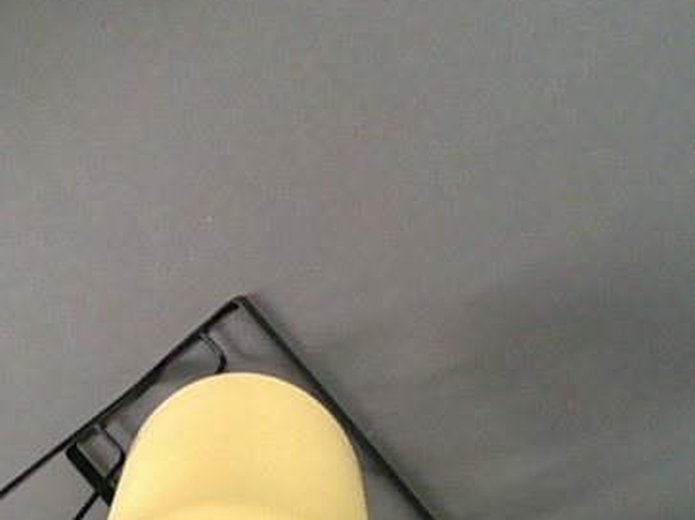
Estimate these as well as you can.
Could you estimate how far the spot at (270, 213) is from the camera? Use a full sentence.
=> The camera sees the spot at (270, 213) at a depth of 36.1 cm.
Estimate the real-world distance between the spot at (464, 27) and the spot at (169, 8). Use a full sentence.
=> The 3D distance between the spot at (464, 27) and the spot at (169, 8) comes to 13.7 cm.
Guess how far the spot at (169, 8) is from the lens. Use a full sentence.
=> The estimated depth of the spot at (169, 8) from the camera is 35.4 cm.
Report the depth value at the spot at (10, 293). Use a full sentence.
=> The picture puts the spot at (10, 293) at a depth of 37.7 cm.
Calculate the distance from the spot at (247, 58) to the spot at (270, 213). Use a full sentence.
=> Taking depth into account, the spot at (247, 58) and the spot at (270, 213) are 7.3 cm apart.
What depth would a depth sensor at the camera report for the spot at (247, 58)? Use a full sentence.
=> The estimated depth of the spot at (247, 58) from the camera is 35.3 cm.
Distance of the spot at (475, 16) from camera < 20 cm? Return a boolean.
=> false
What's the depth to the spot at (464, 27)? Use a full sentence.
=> The camera is separated from the spot at (464, 27) by 34.4 cm.
